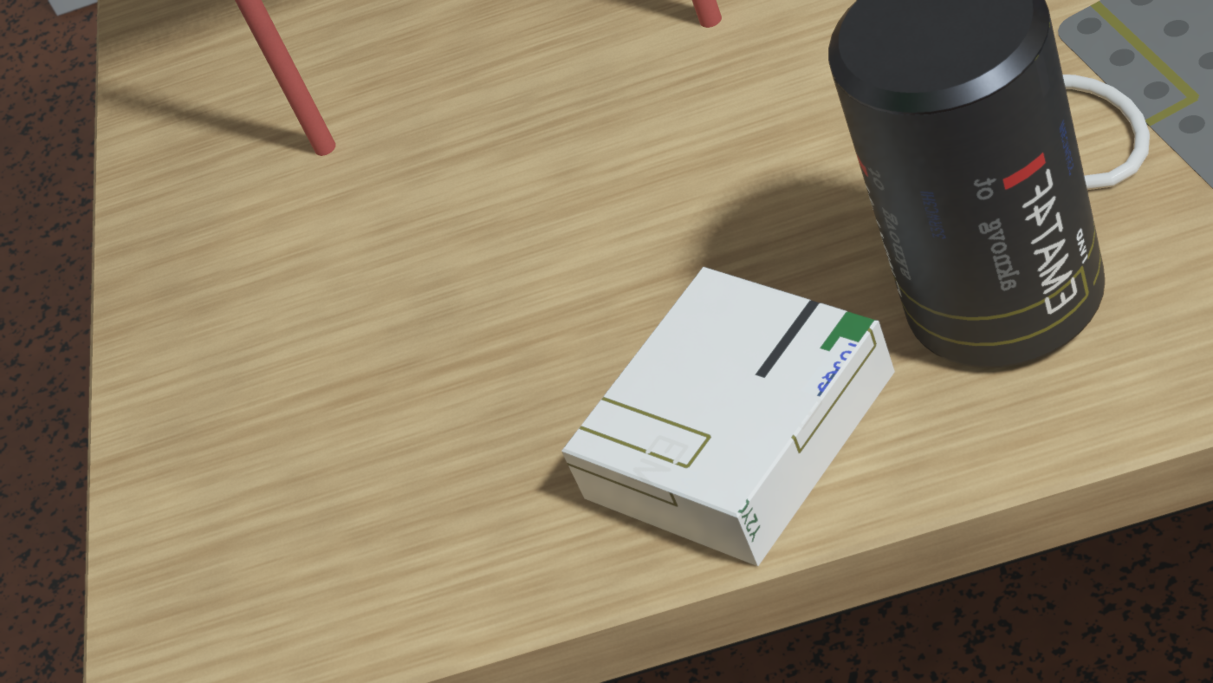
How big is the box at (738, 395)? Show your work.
Physical size ≈ 8.9 cm
Edge pixels: (649, 523), (806, 299)
Size in pixels = sqrt((806 - 649)^2 + (523 - 299)^2) = 274 px
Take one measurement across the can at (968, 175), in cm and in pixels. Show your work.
Physical size ≈ 6.5 cm
Edge pixels: (869, 197), (1079, 152)
Size in pixels = sqrt((1079 - 869)^2 + (197 - 152)^2) = 215 px
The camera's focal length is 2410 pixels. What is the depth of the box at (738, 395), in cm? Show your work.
Distance = focal length * physical size / size in pixels = 2410 * 8.9 / 274 = 78.3 cm
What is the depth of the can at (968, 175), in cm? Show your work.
Distance = focal length * physical size / size in pixels = 2410 * 6.5 / 215 = 72.9 cm
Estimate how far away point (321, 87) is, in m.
0.980
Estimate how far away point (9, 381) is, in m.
2.368
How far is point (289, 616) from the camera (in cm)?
79.6
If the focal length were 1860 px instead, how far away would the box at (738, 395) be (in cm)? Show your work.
Distance = focal length * physical size / size in pixels = 1860 * 8.9 / 274 = 60.4 cm
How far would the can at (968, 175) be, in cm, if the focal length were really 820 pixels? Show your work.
Distance = focal length * physical size / size in pixels = 820 * 6.5 / 215 = 24.8 cm
